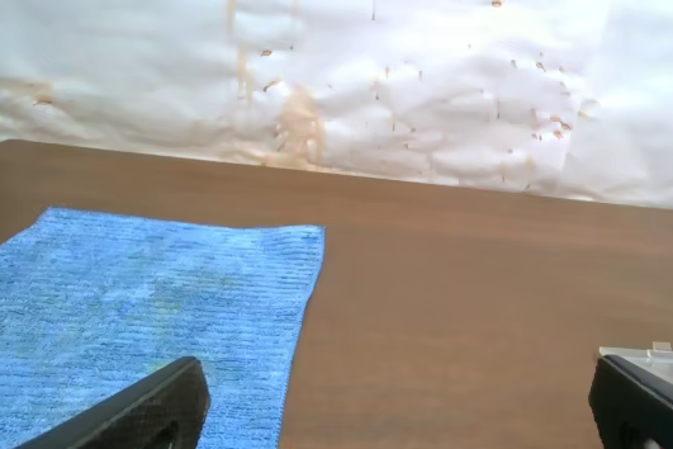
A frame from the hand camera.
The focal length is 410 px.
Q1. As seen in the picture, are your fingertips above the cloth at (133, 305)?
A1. No.

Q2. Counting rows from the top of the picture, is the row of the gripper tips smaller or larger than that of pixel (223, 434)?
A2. The row number is smaller for the gripper tips.

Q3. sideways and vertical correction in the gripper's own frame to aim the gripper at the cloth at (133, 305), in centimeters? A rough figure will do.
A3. Go 23 cm to the left and 13 cm down.

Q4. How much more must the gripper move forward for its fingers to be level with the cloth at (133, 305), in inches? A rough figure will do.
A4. About 7 in.

